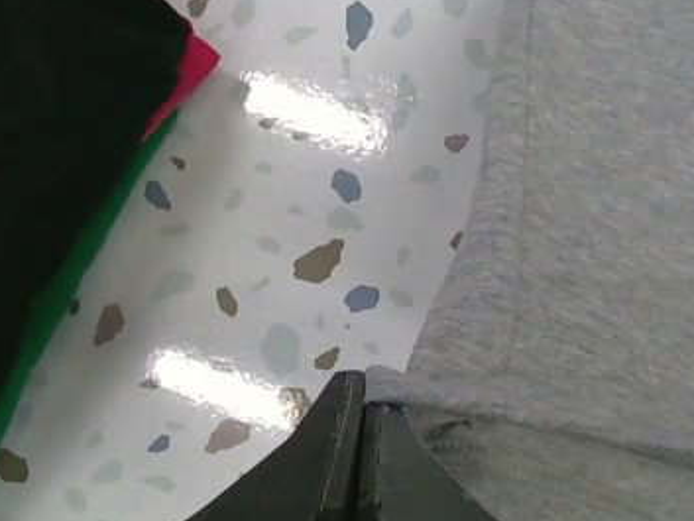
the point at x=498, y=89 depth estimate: 329 millimetres.
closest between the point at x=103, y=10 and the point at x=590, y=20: The point at x=103, y=10.
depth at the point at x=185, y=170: 356 millimetres.
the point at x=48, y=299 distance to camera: 342 millimetres.
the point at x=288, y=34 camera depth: 353 millimetres.
